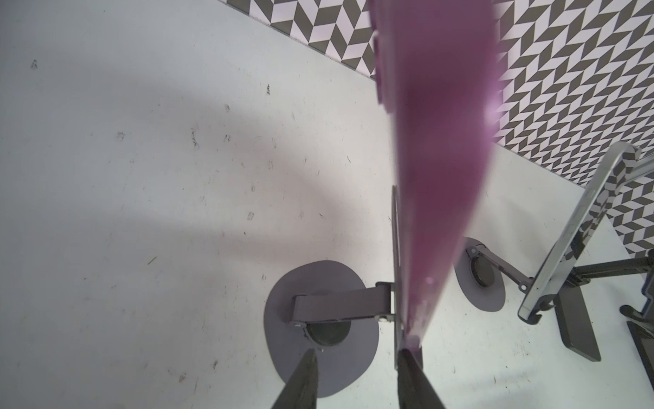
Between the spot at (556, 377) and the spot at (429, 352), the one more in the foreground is the spot at (429, 352).
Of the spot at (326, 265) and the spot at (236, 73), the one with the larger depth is the spot at (236, 73).
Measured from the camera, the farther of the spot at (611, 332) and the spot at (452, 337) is the spot at (611, 332).
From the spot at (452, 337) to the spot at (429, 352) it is 3.3 cm.
